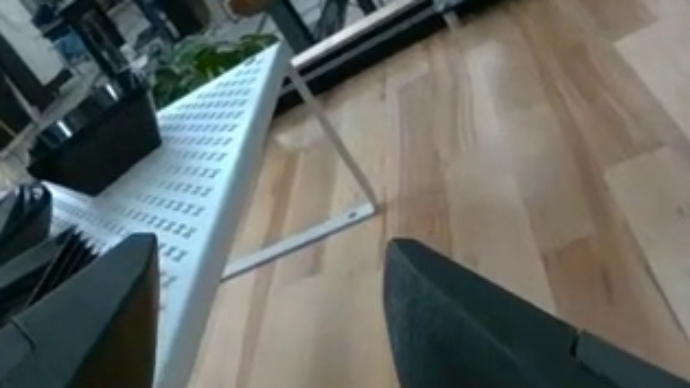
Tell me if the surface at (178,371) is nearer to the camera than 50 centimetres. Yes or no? yes
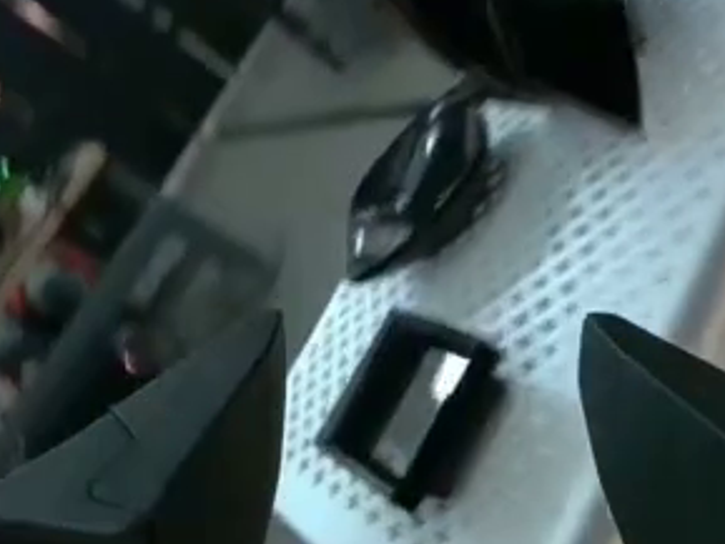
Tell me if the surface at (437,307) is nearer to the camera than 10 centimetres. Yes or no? no
